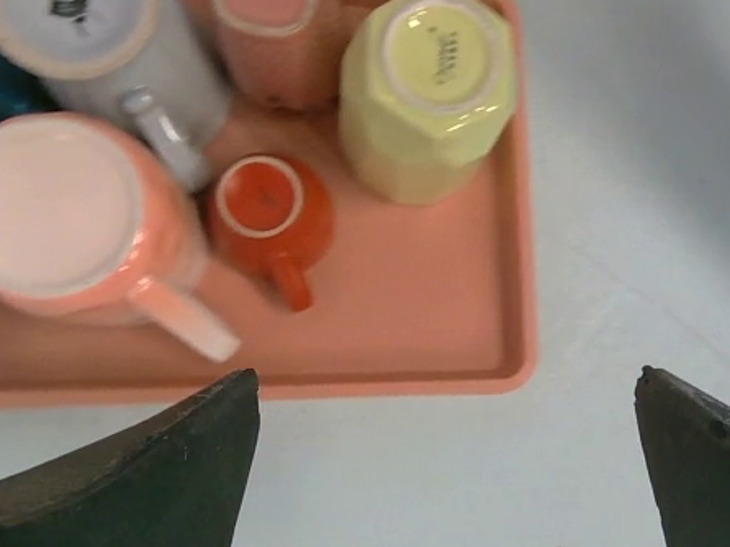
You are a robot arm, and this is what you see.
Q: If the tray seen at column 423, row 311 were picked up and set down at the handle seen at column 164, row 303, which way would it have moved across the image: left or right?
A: left
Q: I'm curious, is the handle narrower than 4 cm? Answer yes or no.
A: Yes.
